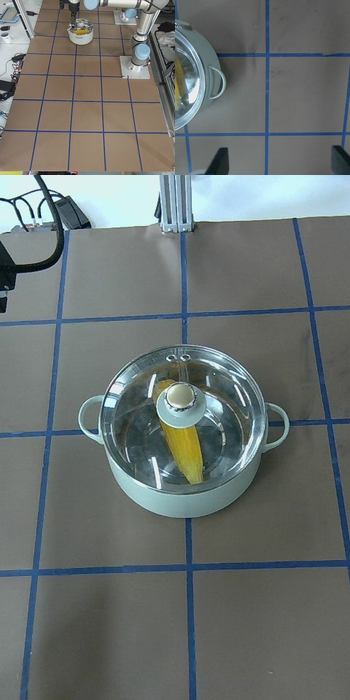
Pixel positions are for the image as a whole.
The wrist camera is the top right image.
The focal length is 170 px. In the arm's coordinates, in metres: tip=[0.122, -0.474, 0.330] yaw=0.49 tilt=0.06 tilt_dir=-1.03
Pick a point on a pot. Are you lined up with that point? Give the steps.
Pot: pixel (210, 61)
Going straight down, the gripper lands at: (270, 90)
Offset right in the picture ≈ -0.134 m
Offset up in the picture ≈ 0.083 m
Picture right, in the arm's axes = (cos(yaw), sin(yaw)) = (cos(0.49), sin(0.49)) = (0.882, 0.471)
Picture up, in the arm's axes = (-sin(yaw), cos(yaw)) = (-0.471, 0.882)
Move = offset right × picture right + offset up × picture up = -0.134 × (0.882, 0.471) + 0.083 × (-0.471, 0.882) = (-0.157, 0.010) m
New position = tip + move = (0.122, -0.474) + (-0.157, 0.010) = (-0.035, -0.464) m
Length of the move = √((-0.157)² + 0.010²) = 0.157 m
Lined up (within 0.02 m)? 0.157 ≥ 0.02, so no
